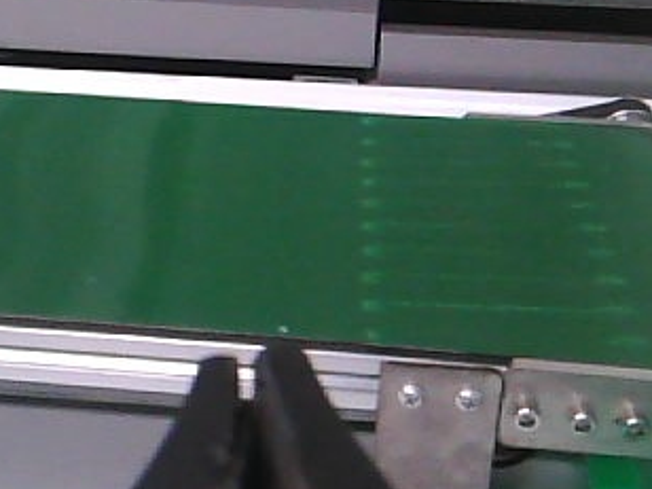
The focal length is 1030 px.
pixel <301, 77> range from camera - 0.618 meters
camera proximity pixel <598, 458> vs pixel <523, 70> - pixel <598, 458>
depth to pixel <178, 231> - 0.344 meters
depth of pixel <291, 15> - 0.592 meters
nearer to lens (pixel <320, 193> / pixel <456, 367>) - pixel <456, 367>
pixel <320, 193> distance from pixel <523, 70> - 0.280 meters
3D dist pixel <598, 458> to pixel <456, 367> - 0.055 meters
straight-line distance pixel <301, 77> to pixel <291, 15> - 0.041 meters
